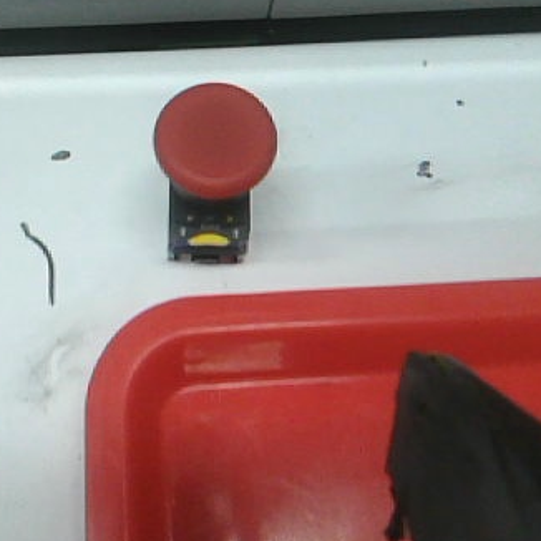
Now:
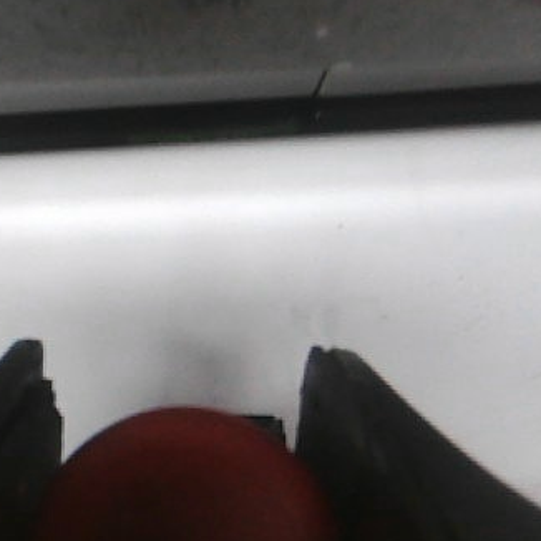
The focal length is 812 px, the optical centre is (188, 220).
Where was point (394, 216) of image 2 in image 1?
[316, 85]
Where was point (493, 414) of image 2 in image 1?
[372, 186]
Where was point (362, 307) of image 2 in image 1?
[297, 132]
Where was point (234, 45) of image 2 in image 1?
out of view
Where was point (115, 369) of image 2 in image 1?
[154, 162]
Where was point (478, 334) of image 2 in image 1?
[364, 146]
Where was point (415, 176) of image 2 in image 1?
[329, 64]
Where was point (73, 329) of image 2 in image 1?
[130, 141]
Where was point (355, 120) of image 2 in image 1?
[294, 34]
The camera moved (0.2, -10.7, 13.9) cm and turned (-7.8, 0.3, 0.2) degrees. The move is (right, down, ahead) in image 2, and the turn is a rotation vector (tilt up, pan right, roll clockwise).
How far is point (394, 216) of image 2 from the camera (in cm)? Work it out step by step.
Same point in image 1: (316, 85)
Lens distortion: small
With the camera's turn undone = (316, 85) rotated by (7.8, -0.3, -0.2) degrees = (315, -32)
Disparity in y = -32 - 216 = -248 px
Pixels from centre = -32 - 220 = -252 px
Depth = (focal length * move down - pixels from centre * move ahead) / disparity = (812 * (-10.7) - (-252) * 13.9) / (-248) = (-8688.4 - (-3502.8)) / (-248) = -5185.6 / (-248) = 20.9 cm
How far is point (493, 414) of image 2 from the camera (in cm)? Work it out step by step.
Same point in image 1: (372, 186)
Lens distortion: small
With the camera's turn undone = (372, 186) rotated by (7.8, -0.3, -0.2) degrees = (370, 73)
Disparity in y = 73 - 414 = -341 px
Pixels from centre = 73 - 220 = -147 px
Depth = (focal length * move down - pixels from centre * move ahead) / disparity = (812 * (-10.7) - (-147) * 13.9) / (-341) = (-8688.4 - (-2043.3)) / (-341) = -6645.1 / (-341) = 19.5 cm
